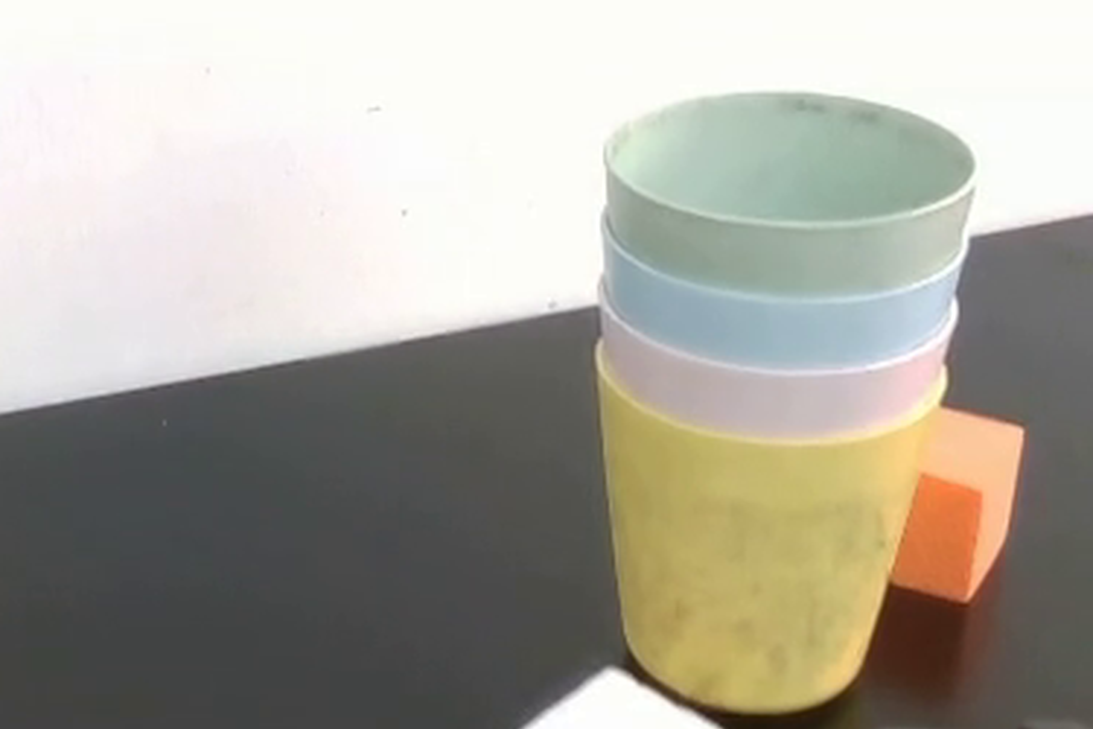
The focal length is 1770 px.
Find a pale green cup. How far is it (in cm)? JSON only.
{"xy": [762, 193], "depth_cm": 41.9}
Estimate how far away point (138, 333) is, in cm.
61.2
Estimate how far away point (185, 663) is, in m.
0.484
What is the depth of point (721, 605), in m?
0.417
